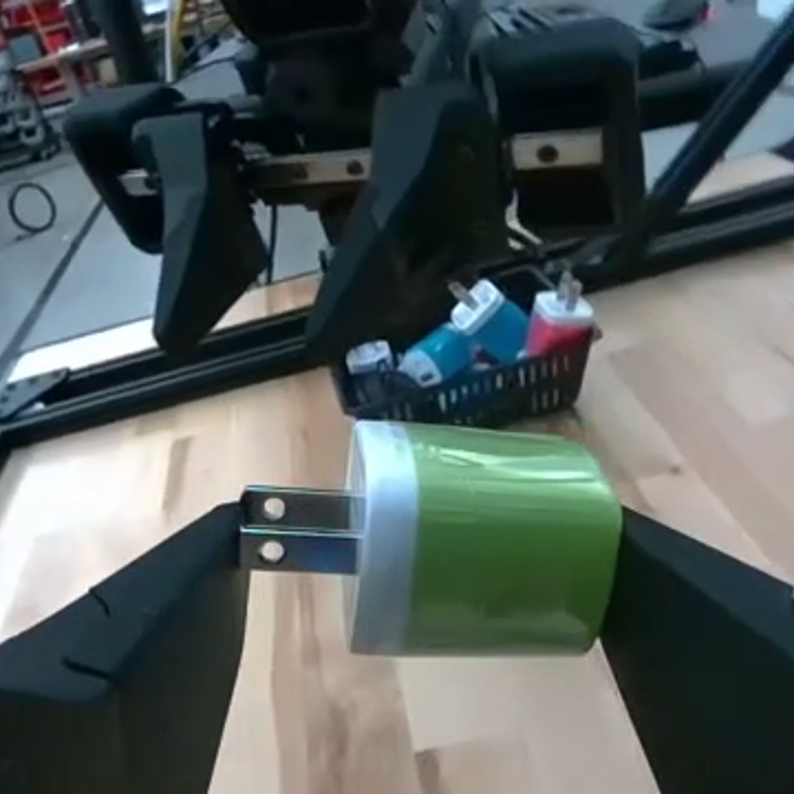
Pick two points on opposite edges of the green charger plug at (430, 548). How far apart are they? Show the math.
True size ≈ 2.9 cm
Opposite edges: (425, 654), (436, 427)
Size in the image = √((436 - 425)² + (654 - 427)²) = 227 px
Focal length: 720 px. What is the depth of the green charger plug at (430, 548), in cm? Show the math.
Depth = focal length × true size / size in the image = 720 × 2.9 / 227 = 9.2 cm
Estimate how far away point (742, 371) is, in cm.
42.9
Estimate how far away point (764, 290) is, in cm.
49.3
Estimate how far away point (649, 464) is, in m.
0.386
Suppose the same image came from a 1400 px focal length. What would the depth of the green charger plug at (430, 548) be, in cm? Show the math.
Depth = focal length × true size / size in the image = 1400 × 2.9 / 227 = 17.9 cm
